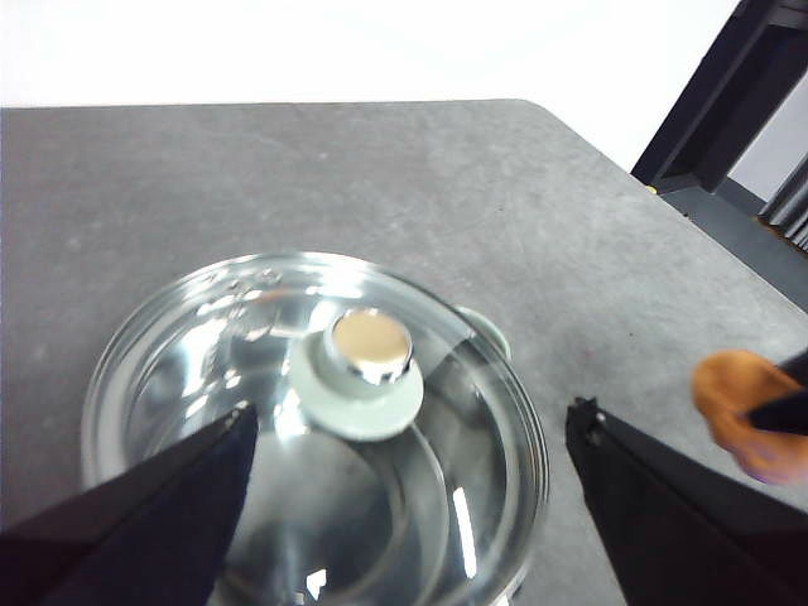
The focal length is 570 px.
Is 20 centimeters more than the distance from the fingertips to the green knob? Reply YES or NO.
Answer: YES.
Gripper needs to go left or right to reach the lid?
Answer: Left.
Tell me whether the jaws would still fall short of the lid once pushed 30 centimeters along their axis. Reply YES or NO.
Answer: NO.
